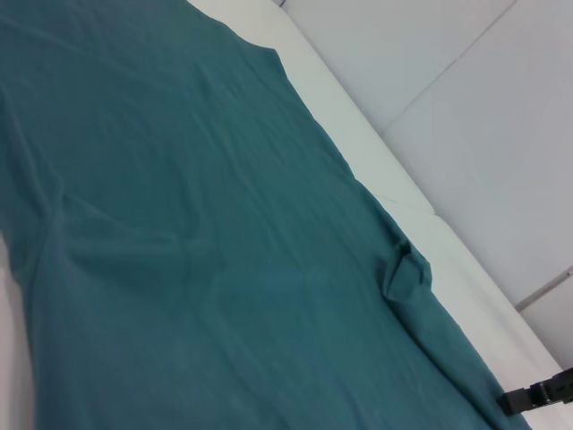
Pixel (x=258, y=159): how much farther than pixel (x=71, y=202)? ~230 mm.
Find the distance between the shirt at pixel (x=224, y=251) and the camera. ~368 mm.
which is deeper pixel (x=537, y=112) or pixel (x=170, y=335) Pixel (x=537, y=112).
